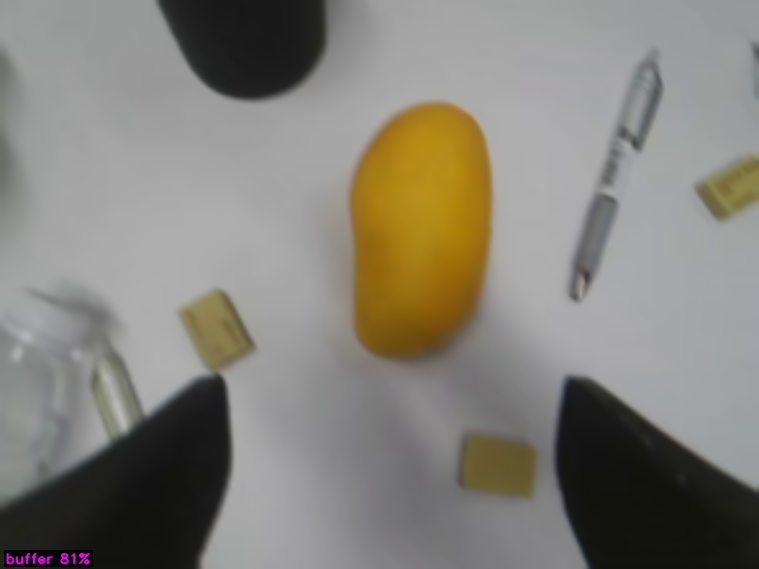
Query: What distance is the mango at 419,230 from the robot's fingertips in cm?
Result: The separation between the fingertips and the mango at 419,230 measures 12.5 centimeters.
